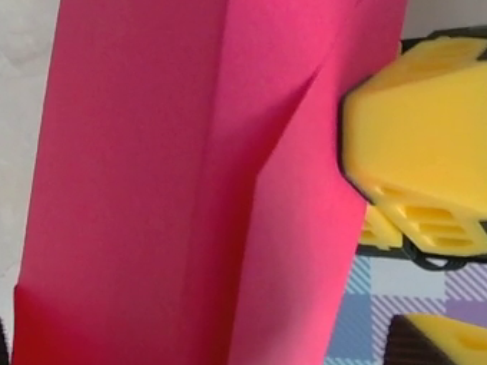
jaws-to-paper at pixel [198, 215] translation	Right: 0.1 centimeters, up: 2.3 centimeters and forward: 0.4 centimeters.
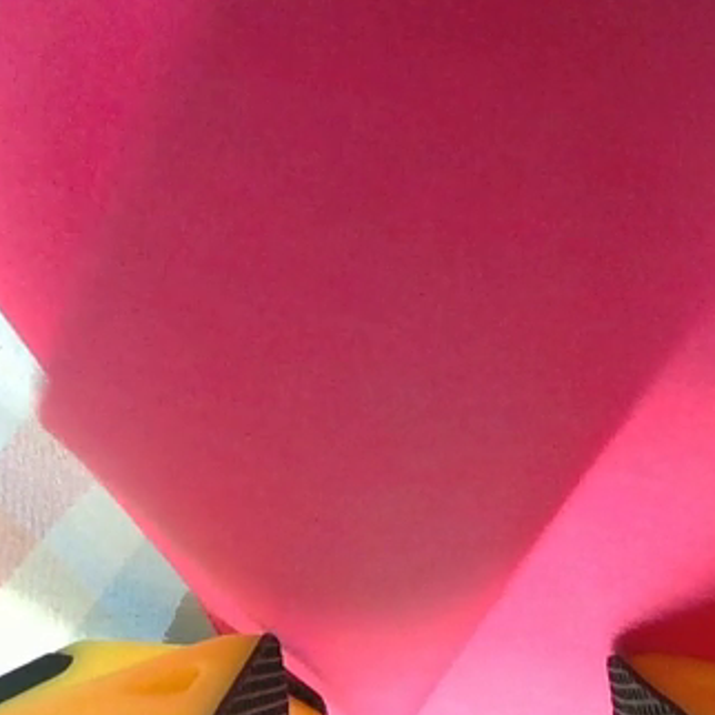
jaws-to-paper plane at pixel [522, 145] translation	Right: 0.3 centimeters, up: 6.1 centimeters and back: 1.9 centimeters.
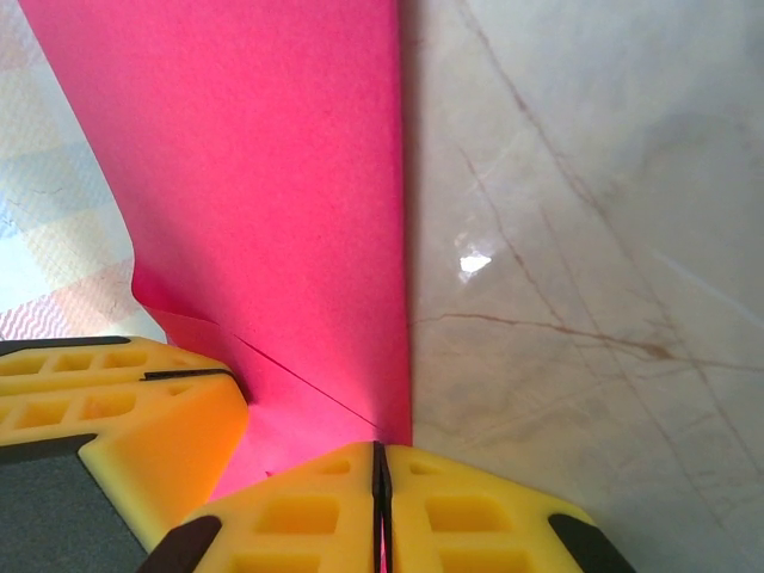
jaws-to-paper at pixel [275, 191] translation	Left: 1.8 centimeters, up: 5.3 centimeters and forward: 0.7 centimeters.
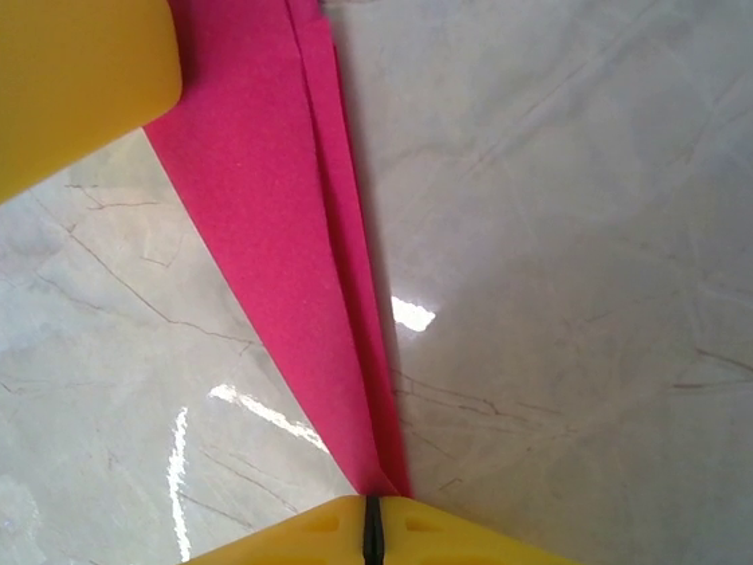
jaws-to-paper at pixel [277, 200] translation	Left: 1.5 centimeters, up: 5.4 centimeters and forward: 1.0 centimeters.
